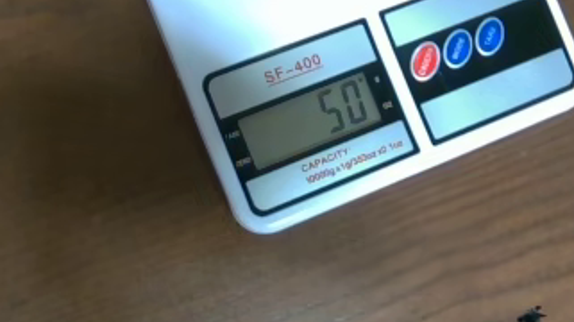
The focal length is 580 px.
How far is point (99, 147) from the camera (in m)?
0.226
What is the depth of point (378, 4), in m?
0.223
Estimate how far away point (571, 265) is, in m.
0.229
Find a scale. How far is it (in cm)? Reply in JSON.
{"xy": [376, 50], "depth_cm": 22.1}
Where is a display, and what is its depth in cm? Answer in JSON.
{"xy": [331, 111], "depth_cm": 21.7}
